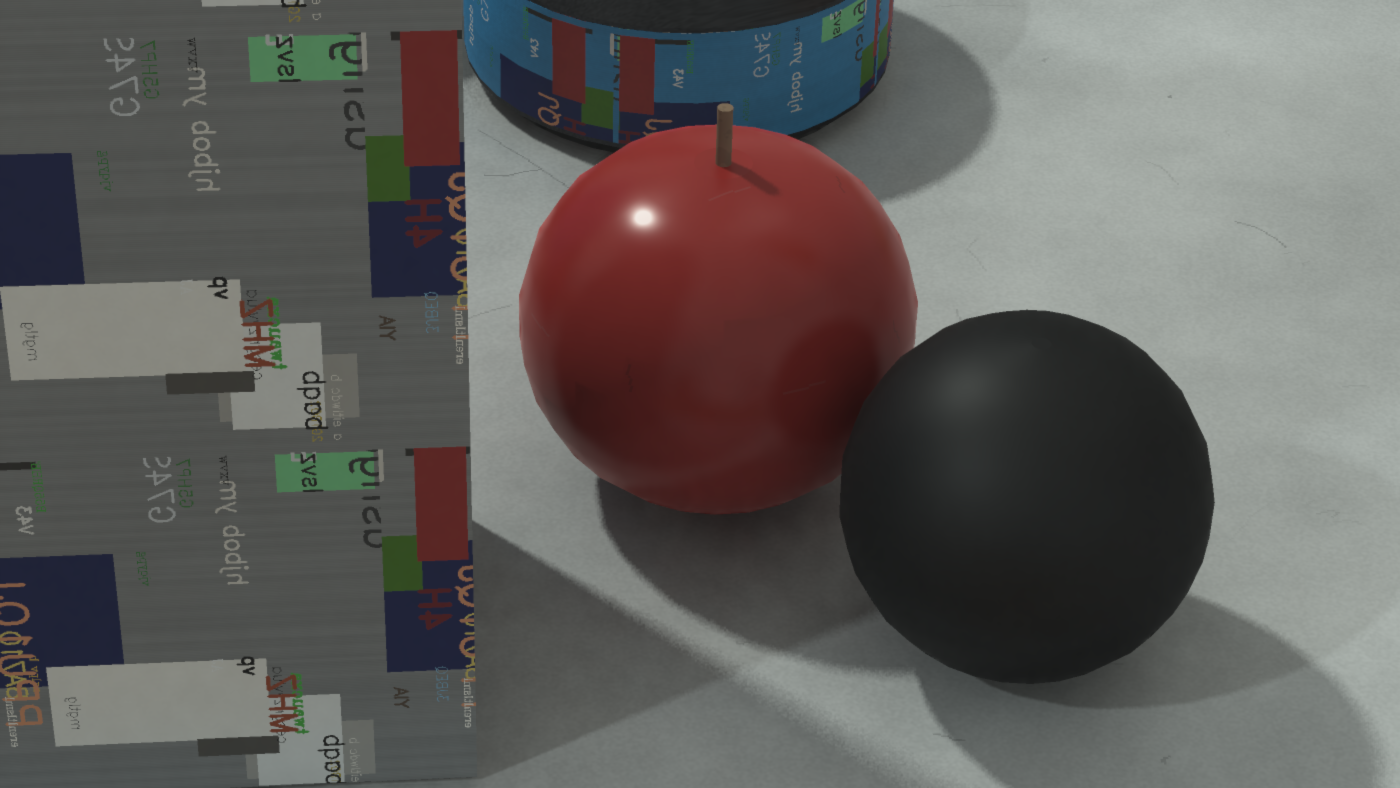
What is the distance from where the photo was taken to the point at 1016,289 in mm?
597

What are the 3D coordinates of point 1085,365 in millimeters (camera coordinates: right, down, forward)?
(56, -4, 481)

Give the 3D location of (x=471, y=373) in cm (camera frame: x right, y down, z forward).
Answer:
(-4.0, -0.4, 57.1)

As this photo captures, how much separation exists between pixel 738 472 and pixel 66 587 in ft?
0.361

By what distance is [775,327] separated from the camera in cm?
50.4

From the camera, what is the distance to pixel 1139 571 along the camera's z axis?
0.479 m

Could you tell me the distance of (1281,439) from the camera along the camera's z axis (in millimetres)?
562

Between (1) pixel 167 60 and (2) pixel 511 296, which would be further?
(2) pixel 511 296

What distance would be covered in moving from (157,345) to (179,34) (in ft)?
0.156

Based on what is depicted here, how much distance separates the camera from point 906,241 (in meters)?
0.608

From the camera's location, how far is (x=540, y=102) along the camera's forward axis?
62.8 cm

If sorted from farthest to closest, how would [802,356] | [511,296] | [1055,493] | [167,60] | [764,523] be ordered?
[511,296] → [764,523] → [802,356] → [1055,493] → [167,60]

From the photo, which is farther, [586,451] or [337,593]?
[586,451]

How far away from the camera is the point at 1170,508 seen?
0.480m

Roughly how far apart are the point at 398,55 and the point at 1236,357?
21.6 cm

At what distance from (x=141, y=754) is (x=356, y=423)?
67mm

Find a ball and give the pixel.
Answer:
(1026, 496)

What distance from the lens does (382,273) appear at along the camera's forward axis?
0.433 meters
